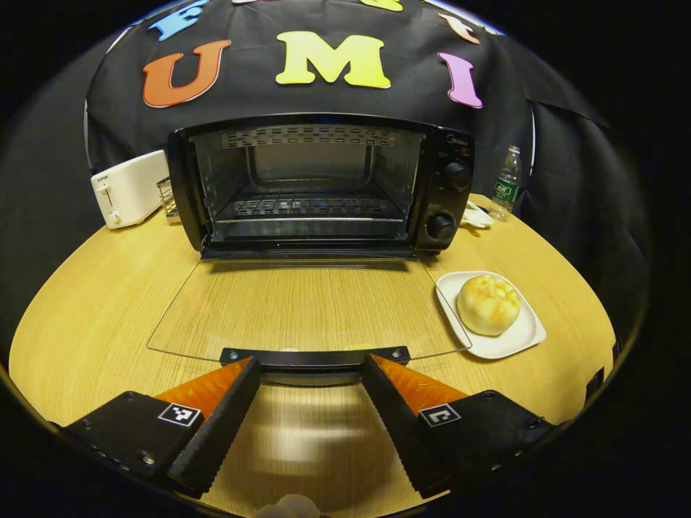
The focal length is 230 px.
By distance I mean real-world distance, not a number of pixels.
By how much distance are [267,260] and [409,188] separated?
20.6 centimetres

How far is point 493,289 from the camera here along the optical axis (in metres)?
0.213

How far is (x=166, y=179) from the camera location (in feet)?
1.025

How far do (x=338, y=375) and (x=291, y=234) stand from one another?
7.67 inches

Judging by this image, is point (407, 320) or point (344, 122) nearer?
point (344, 122)

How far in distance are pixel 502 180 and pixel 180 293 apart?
2.184 feet

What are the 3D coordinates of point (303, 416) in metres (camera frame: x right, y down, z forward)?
(-0.027, 0.137, 0.133)

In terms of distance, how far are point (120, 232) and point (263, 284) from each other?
404 mm

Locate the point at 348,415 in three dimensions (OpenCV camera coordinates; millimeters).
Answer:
(7, 136, 138)

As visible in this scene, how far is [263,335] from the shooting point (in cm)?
19.3

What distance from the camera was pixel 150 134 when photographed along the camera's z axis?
387 mm

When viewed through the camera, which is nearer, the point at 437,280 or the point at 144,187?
the point at 437,280

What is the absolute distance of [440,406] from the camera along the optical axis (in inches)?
2.80

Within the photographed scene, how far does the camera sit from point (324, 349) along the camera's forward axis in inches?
7.46

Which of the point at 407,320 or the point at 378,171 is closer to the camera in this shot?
the point at 407,320

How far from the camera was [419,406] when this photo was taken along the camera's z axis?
0.263 feet

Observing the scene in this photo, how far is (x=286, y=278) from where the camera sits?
0.856 ft
